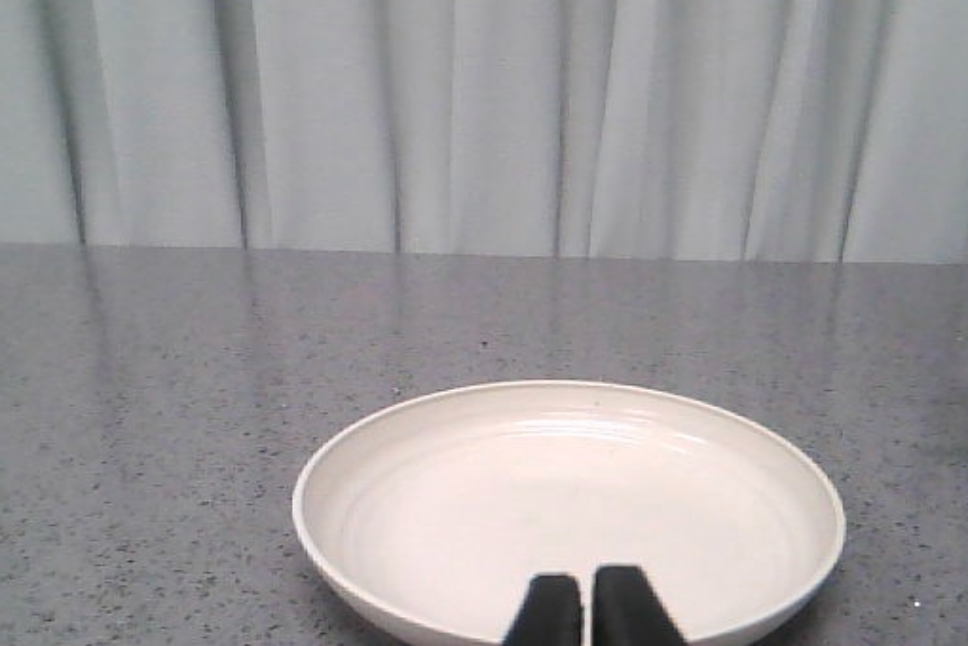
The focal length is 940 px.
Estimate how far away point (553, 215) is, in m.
0.778
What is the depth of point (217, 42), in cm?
70.8
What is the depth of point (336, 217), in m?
0.764
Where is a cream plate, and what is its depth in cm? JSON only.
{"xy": [452, 496], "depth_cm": 37.8}
